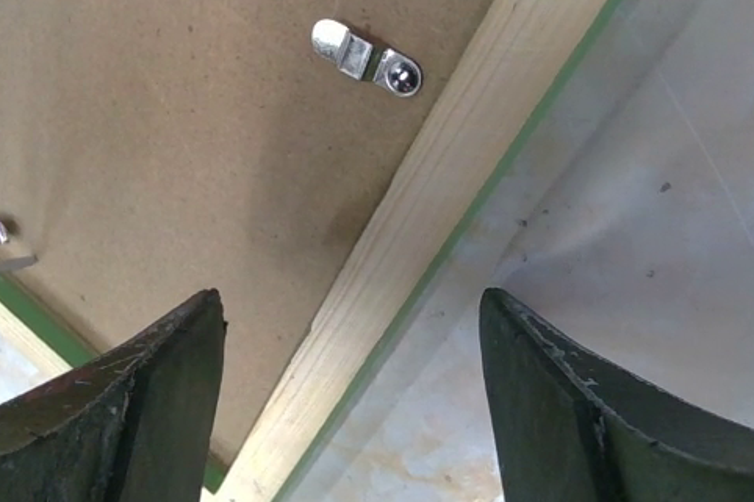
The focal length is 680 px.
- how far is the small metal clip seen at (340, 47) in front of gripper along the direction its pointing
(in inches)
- 1.1 in
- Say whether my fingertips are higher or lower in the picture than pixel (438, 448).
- higher
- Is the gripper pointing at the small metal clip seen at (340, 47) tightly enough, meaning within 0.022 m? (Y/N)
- N
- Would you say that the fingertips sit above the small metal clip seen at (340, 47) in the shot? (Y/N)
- N
